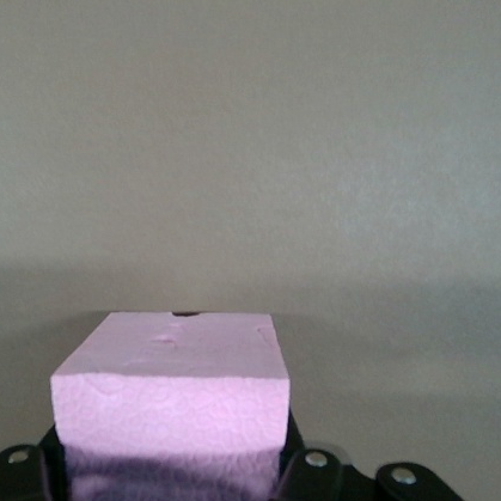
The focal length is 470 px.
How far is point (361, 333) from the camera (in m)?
0.199
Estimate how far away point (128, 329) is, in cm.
16.1
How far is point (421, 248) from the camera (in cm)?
20.0
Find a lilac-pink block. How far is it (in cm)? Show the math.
Location: (171, 404)
Edge pixels: (56, 424), (286, 424)
Apparent span = 286 - 56 = 230 px
True span ≈ 5.9 cm
Distance from the camera = focal length × true span / apparent span = 470 × 5.9 / 230 = 12.1 cm
